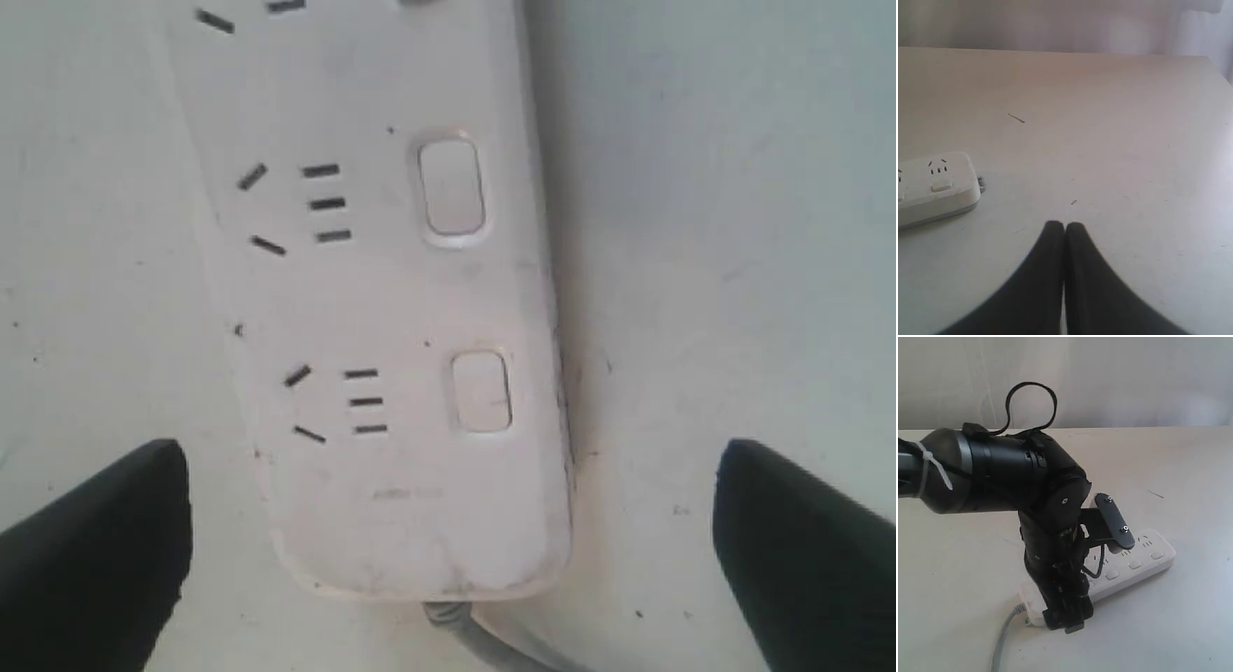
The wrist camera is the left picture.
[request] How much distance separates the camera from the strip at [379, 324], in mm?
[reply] 137 mm from the camera.
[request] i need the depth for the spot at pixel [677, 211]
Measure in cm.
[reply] Looks like 15 cm.
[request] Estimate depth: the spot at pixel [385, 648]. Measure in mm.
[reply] 198 mm from the camera.
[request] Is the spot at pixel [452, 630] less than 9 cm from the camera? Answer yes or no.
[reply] no
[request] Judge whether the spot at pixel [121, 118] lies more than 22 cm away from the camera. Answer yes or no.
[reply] no
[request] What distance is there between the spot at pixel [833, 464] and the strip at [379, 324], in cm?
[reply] It comes to 11 cm.
